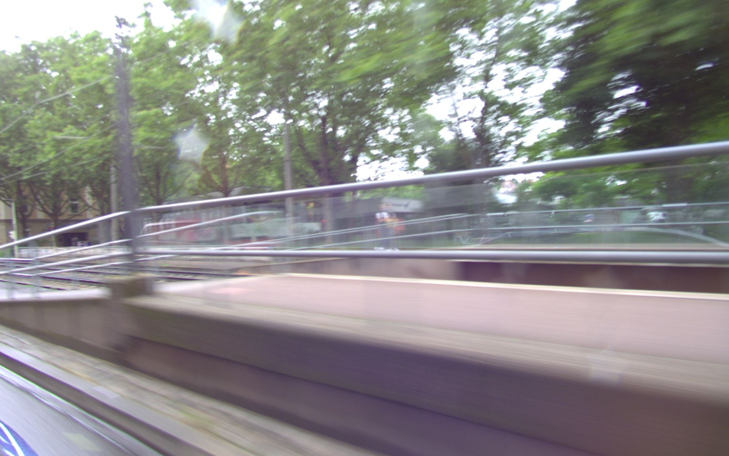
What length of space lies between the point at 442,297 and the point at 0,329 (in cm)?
717

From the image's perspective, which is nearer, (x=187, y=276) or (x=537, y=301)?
(x=537, y=301)

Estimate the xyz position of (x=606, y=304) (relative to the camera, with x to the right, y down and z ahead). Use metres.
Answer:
(1.96, 0.60, 3.48)

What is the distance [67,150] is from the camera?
28.0 m

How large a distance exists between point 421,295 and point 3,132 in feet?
159

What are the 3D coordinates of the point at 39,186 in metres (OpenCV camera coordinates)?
(-33.23, -4.15, 41.97)

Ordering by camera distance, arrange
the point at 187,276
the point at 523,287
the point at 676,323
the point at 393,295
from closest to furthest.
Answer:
1. the point at 676,323
2. the point at 393,295
3. the point at 523,287
4. the point at 187,276

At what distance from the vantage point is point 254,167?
37.2m

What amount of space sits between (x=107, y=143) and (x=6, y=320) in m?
26.8

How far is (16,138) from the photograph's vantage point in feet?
124

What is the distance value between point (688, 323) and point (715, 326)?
0.42 feet

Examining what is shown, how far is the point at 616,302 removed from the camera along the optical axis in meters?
3.52

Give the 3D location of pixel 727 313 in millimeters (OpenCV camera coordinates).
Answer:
(2510, 577, 3003)

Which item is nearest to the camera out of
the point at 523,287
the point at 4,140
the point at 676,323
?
the point at 676,323

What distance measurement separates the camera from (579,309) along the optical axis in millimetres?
3308

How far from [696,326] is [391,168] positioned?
1538 inches

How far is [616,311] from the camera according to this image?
10.5ft

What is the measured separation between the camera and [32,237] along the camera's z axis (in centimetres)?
5899

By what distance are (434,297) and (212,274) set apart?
2098mm

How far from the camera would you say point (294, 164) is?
28.9 meters

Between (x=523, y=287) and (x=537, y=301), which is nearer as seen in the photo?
(x=537, y=301)

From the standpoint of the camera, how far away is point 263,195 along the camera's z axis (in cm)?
3730

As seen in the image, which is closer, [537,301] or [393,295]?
[537,301]
